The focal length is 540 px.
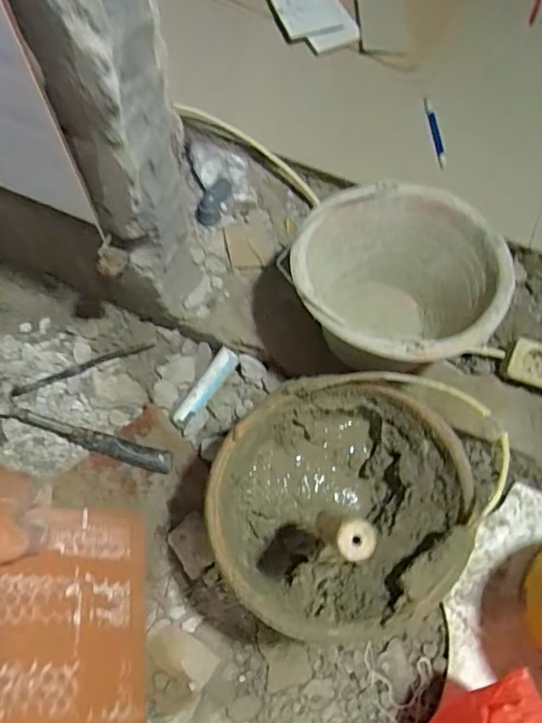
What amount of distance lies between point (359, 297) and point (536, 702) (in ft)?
1.77

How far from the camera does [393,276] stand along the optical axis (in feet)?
2.61

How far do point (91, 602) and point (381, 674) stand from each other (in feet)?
1.35

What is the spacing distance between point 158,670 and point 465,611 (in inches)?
15.84

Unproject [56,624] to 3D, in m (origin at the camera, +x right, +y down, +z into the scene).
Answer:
(-0.175, 0.215, 0.441)

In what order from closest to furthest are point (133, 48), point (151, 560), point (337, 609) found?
point (133, 48)
point (337, 609)
point (151, 560)

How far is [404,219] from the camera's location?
0.72 m

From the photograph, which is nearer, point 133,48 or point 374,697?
point 133,48

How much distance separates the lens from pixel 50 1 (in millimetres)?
363

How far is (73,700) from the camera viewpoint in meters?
0.42

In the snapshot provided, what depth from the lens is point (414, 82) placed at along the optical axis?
0.93 m

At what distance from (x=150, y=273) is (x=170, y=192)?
0.390 ft

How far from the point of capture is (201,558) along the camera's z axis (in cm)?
72.2

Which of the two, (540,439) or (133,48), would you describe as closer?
(133,48)

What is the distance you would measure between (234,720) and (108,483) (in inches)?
13.66

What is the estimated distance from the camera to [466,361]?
794 mm

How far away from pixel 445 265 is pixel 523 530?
0.37 m

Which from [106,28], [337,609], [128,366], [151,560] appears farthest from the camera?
[128,366]

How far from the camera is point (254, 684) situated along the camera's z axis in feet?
2.30

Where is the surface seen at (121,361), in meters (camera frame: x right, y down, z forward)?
(-0.229, -0.001, 0.827)

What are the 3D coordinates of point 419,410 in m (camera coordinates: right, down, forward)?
(0.169, 0.056, 0.613)

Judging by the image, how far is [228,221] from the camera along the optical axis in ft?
2.76

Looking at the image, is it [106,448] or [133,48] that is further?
[106,448]
